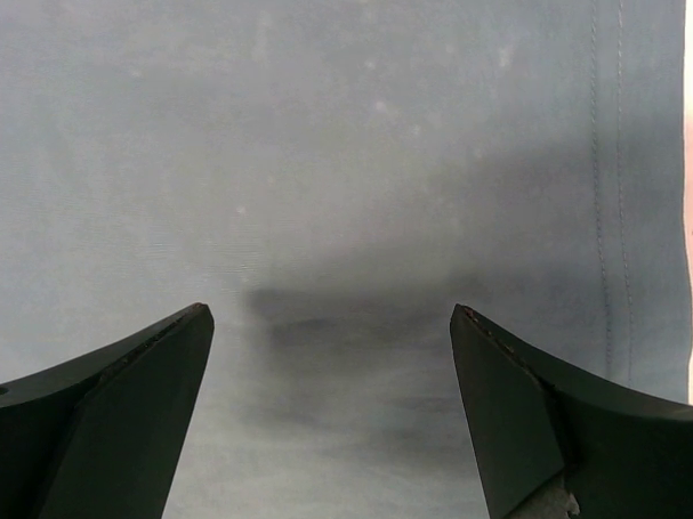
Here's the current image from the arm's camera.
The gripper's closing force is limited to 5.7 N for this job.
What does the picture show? Two dark gripper fingers are held over a flat grey-blue cloth with stitching near its right edge.
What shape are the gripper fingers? Tapered, narrowing towards the tips.
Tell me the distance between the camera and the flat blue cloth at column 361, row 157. 15.1 centimetres
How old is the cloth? I can't tell the cloth's age from the photo.
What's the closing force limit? The closing force limit is 5.7 N.
